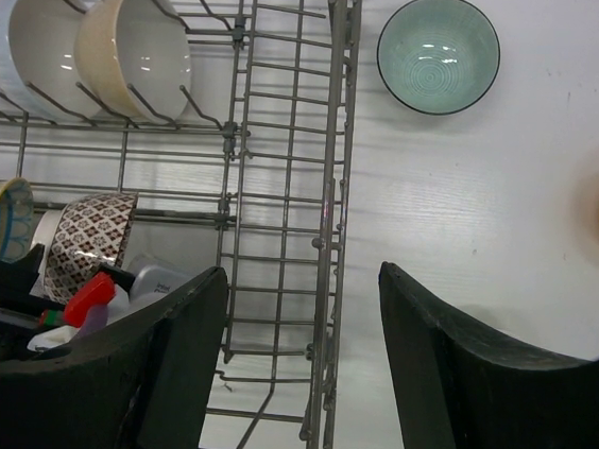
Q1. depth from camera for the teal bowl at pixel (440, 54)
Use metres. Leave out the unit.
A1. 0.401

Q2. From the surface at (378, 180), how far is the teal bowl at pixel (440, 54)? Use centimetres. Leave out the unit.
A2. 13.7

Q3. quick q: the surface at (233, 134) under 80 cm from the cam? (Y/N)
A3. Y

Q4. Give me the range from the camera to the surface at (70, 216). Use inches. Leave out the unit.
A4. 12.5

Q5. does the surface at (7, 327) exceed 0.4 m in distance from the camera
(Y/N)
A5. N

